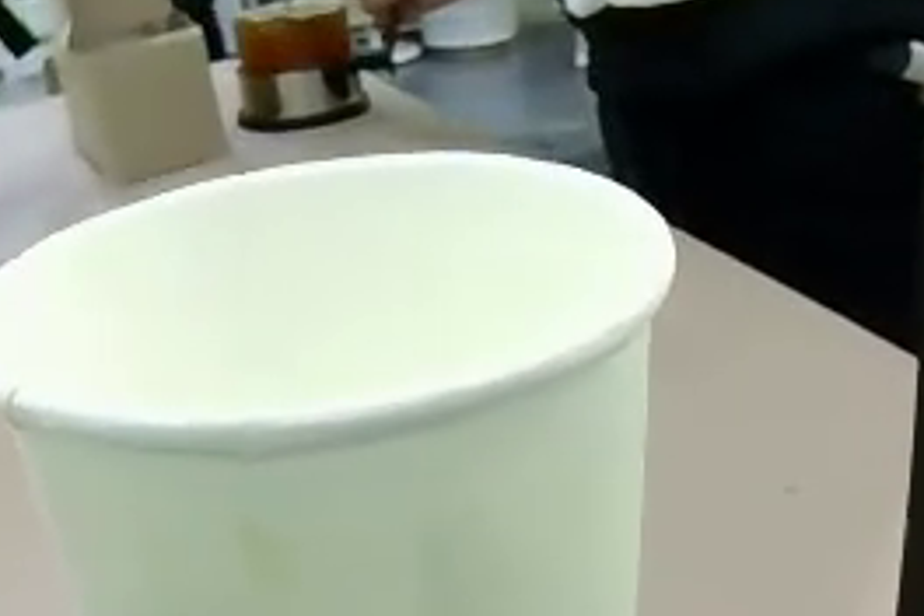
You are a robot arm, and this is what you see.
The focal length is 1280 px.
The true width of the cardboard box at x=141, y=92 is 10 centimeters.
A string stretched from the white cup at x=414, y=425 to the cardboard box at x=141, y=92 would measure 74 centimeters.
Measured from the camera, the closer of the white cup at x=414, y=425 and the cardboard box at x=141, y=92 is the white cup.
